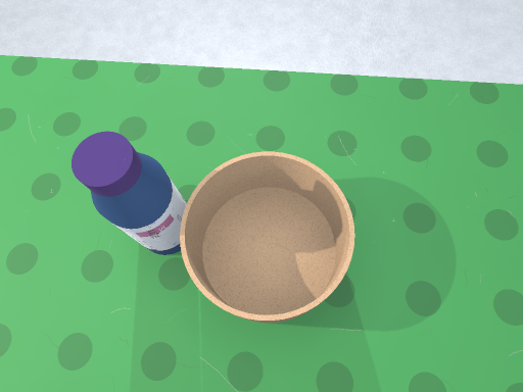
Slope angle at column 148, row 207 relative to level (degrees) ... 71
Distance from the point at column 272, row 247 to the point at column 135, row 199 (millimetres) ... 115
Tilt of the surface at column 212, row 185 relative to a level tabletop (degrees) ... 89
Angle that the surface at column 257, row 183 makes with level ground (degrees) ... 87
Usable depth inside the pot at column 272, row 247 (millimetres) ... 51
